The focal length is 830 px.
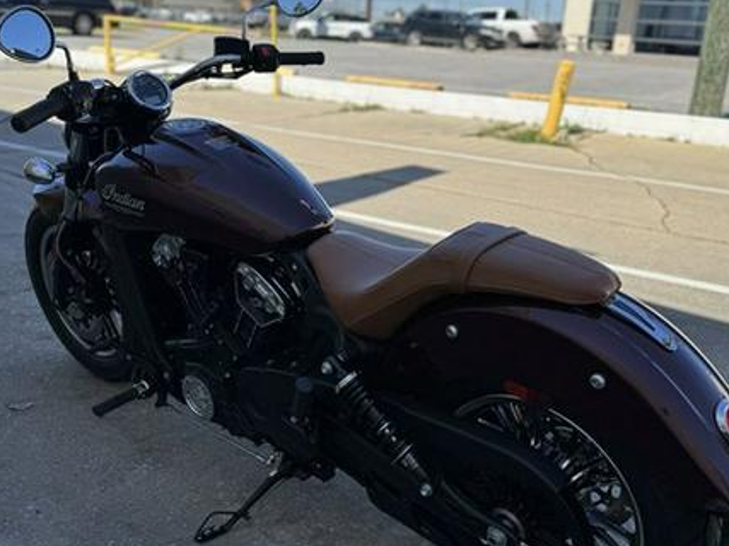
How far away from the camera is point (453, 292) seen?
2134 millimetres

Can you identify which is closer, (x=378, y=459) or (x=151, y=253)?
(x=378, y=459)

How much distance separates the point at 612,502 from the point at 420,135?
31.2 ft

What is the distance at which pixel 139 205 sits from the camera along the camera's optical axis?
108 inches

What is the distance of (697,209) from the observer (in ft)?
25.2

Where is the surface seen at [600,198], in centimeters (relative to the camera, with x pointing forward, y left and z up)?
(793, -225, 71)

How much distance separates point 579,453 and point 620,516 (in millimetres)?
197

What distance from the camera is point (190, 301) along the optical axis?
281 centimetres

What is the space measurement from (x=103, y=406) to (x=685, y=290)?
3.72m

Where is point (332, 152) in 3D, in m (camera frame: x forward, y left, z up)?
(9.79, 0.38, 1.40)

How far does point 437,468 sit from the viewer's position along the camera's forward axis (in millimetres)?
2272

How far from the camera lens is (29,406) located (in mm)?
3491

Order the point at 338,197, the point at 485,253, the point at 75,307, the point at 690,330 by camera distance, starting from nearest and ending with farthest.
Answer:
the point at 485,253 < the point at 75,307 < the point at 690,330 < the point at 338,197

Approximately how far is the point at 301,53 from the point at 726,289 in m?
3.54

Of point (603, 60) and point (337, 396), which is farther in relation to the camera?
point (603, 60)

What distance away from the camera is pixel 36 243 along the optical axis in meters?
3.70

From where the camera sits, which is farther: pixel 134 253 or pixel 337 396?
pixel 134 253

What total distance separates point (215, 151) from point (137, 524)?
1.26 meters

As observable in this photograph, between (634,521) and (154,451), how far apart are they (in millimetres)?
1873

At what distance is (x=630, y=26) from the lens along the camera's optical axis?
35.5 meters

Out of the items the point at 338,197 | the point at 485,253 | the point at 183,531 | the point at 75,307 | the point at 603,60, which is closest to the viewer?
the point at 485,253

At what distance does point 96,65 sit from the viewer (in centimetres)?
1819

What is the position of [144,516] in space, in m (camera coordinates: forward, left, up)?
(2.81, 0.75, -0.82)
